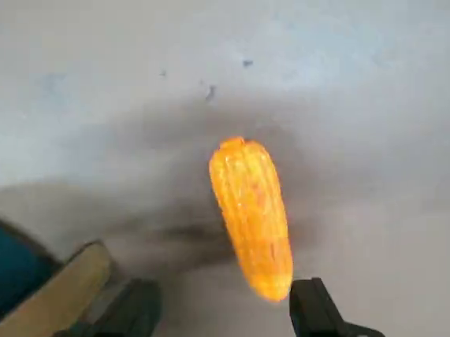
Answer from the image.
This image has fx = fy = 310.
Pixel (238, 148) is 37 millimeters above the table.
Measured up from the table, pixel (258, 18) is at 0 millimeters.
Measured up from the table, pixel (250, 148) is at 36 millimeters.
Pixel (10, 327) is 108 millimeters above the table.
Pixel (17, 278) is 39 millimeters above the table.
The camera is 238 millimeters above the table.
